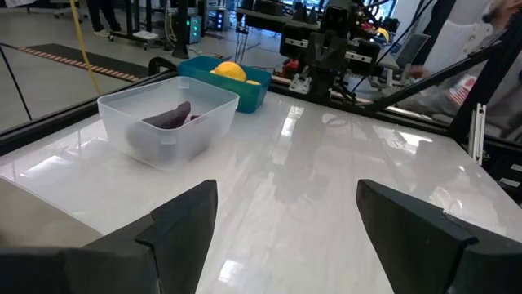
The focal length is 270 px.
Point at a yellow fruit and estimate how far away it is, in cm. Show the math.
Pixel: (229, 69)
Opposite edges: (218, 66), (244, 73)
Span in the image = sqrt((244 - 218)**2 + (73 - 66)**2) = 27 px
Real span ~ 5.8 cm
Depth = focal length * real span / span in the image = 270 * 5.8 / 27 = 58.0 cm
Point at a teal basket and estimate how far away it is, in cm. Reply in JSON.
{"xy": [253, 93], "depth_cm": 53.5}
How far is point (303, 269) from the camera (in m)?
0.26
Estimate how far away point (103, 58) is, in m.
3.22
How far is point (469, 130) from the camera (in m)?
0.64
